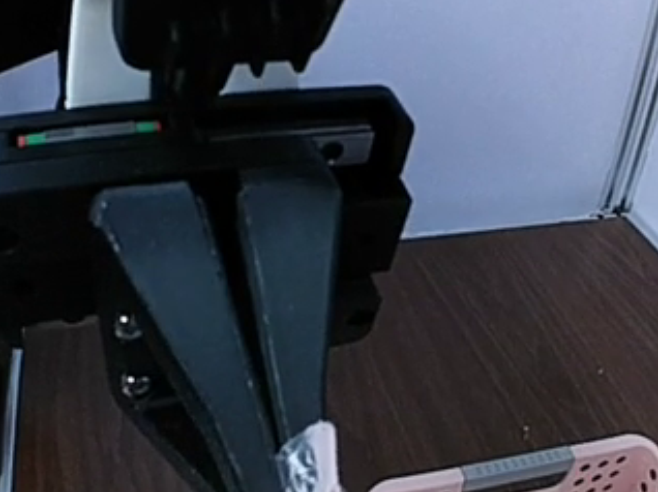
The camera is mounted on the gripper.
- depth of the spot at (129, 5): 3.8 inches
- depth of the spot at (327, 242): 5.1 inches
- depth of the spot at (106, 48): 5.2 inches
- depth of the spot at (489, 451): 21.0 inches
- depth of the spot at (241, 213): 5.1 inches
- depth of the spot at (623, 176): 33.8 inches
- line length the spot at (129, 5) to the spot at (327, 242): 2.2 inches
